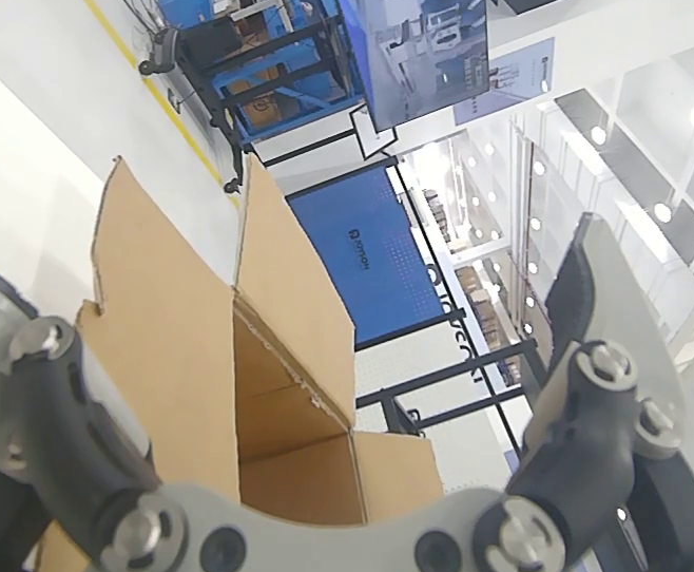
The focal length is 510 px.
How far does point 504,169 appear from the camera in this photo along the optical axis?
18.435 feet

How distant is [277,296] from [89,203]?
0.231 meters

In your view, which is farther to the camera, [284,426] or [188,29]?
[188,29]

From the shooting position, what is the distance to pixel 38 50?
153.8 centimetres

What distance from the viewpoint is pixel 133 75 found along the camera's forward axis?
7.299ft

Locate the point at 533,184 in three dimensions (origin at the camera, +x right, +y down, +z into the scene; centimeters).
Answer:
(217.2, -117.3, 581.6)

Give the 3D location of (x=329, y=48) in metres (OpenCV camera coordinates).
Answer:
(-0.099, -1.383, 2.781)

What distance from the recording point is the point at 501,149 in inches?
214.70

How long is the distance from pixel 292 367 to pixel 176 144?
2.399 metres

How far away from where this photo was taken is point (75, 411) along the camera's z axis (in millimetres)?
78

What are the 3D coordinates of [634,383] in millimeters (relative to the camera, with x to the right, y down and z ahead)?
(46, 15, 84)

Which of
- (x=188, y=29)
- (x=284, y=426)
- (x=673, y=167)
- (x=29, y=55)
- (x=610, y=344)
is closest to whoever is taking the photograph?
(x=610, y=344)

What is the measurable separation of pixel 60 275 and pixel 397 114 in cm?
321.1

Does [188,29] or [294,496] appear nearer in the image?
[294,496]

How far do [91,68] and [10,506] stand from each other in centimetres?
219.4

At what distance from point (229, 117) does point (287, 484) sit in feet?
9.849

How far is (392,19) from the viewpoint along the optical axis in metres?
2.843

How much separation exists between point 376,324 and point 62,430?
355.2cm

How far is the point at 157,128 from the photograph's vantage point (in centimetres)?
232.4

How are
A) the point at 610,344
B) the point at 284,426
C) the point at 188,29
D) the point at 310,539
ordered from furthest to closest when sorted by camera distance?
the point at 188,29, the point at 284,426, the point at 610,344, the point at 310,539

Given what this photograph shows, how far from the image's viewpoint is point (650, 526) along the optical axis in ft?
0.266

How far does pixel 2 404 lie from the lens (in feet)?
0.280

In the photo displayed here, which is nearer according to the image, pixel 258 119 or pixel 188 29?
pixel 188 29
